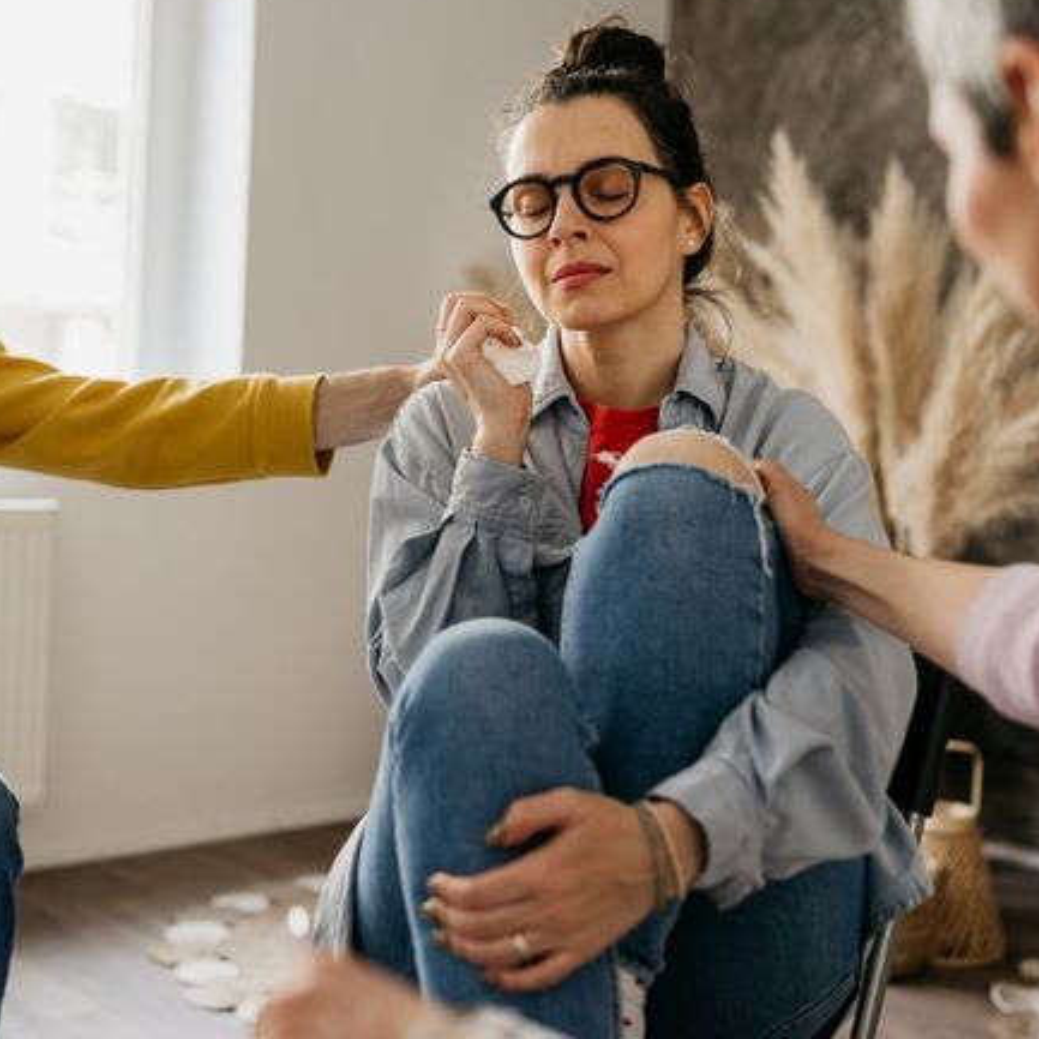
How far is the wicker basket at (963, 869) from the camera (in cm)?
286.9
